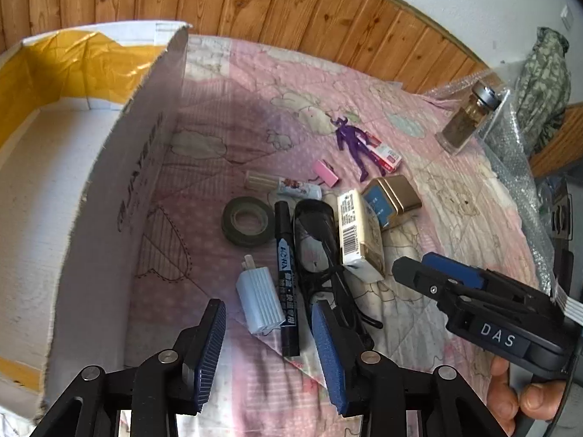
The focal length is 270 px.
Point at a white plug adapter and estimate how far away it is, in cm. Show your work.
Pixel: (259, 299)
Edge pixels: (240, 300), (275, 288)
Span in pixels = sqrt((275 - 240)**2 + (300 - 288)**2) = 37 px
Physical span ~ 2.8 cm
Distance = focal length * physical span / span in pixels = 270 * 2.8 / 37 = 20.4 cm
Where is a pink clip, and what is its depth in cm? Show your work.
Pixel: (327, 170)
Edge pixels: (316, 161), (335, 185)
Span in pixels = sqrt((335 - 316)**2 + (185 - 161)**2) = 31 px
Physical span ~ 3.4 cm
Distance = focal length * physical span / span in pixels = 270 * 3.4 / 31 = 29.6 cm
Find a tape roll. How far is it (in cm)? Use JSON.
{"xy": [248, 219], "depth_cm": 23.3}
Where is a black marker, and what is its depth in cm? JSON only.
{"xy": [286, 274], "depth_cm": 20.8}
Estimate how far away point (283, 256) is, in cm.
21.5
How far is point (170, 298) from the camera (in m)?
0.186
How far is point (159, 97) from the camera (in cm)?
16.3
